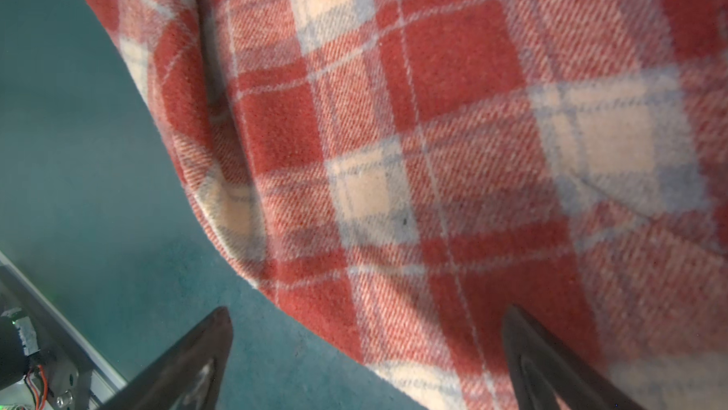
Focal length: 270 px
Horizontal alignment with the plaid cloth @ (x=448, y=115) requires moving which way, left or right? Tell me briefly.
In the photo, the plaid cloth @ (x=448, y=115) is found to the right of the gripper.
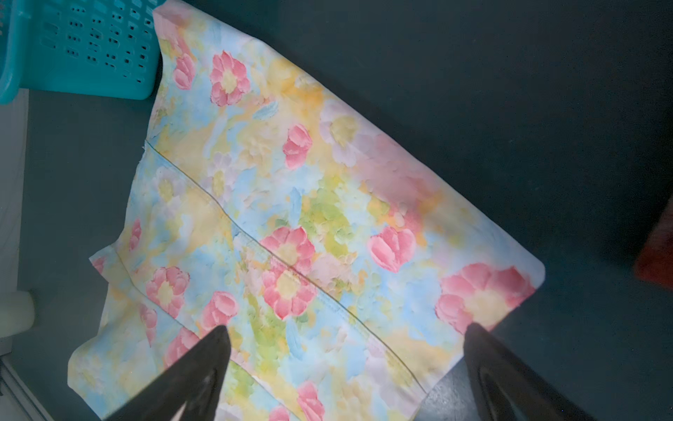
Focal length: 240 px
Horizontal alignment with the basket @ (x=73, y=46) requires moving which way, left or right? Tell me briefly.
In the photo, the basket @ (x=73, y=46) is found to the left of the gripper.
